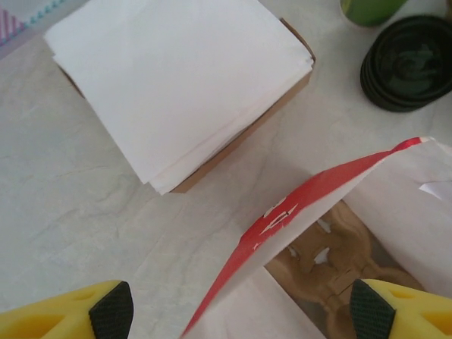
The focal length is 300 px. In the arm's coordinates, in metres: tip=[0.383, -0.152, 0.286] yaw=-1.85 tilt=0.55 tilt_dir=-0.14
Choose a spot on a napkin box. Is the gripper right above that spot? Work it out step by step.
Napkin box: at (191, 181)
Spot straight below the gripper: (257, 232)
Gap right in the picture ≈ -0.073 m
Gap up in the picture ≈ 0.058 m
Picture right, in the arm's axes = (cos(yaw), sin(yaw)) = (cos(-1.85), sin(-1.85)) = (-0.276, -0.961)
Picture up, in the arm's axes = (-sin(yaw), cos(yaw)) = (0.961, -0.276)
Move = gap right × picture right + gap up × picture up = -0.073 × (-0.276, -0.961) + 0.058 × (0.961, -0.276) = (0.076, 0.054) m
Target = tip + move = (0.383, -0.152) + (0.076, 0.054) = (0.459, -0.098) m
Distance to move = √(0.076² + 0.054²) = 0.093 m
Lined up (within 0.02 m)? 0.093 ≥ 0.02, so no
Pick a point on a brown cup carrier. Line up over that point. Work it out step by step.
Brown cup carrier: at (337, 240)
Spot straight below the gripper: (257, 232)
Gap right in the picture ≈ 0.093 m
Gap up in the picture ≈ -0.010 m
Picture right, in the arm's axes = (cos(yaw), sin(yaw)) = (cos(-1.85), sin(-1.85)) = (-0.276, -0.961)
Picture up, in the arm's axes = (-sin(yaw), cos(yaw)) = (0.961, -0.276)
Move = gap right × picture right + gap up × picture up = 0.093 × (-0.276, -0.961) + (-0.010) × (0.961, -0.276) = (-0.035, -0.087) m
Target = tip + move = (0.383, -0.152) + (-0.035, -0.087) = (0.348, -0.239) m
Distance to move = √((-0.035)² + (-0.087)²) = 0.094 m
Lined up to begin with (within 0.02 m)? 0.094 ≥ 0.02, so no
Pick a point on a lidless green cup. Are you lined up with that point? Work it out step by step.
Lidless green cup: at (365, 13)
Spot straight below the gripper: (257, 232)
Gap right in the picture ≈ 0.119 m
Gap up in the picture ≈ 0.237 m
Picture right, in the arm's axes = (cos(yaw), sin(yaw)) = (cos(-1.85), sin(-1.85)) = (-0.276, -0.961)
Picture up, in the arm's axes = (-sin(yaw), cos(yaw)) = (0.961, -0.276)
Move = gap right × picture right + gap up × picture up = 0.119 × (-0.276, -0.961) + 0.237 × (0.961, -0.276) = (0.195, -0.180) m
Target = tip + move = (0.383, -0.152) + (0.195, -0.180) = (0.578, -0.332) m
Distance to move = √(0.195² + (-0.180)²) = 0.265 m
Lined up (within 0.02 m)? 0.265 ≥ 0.02, so no
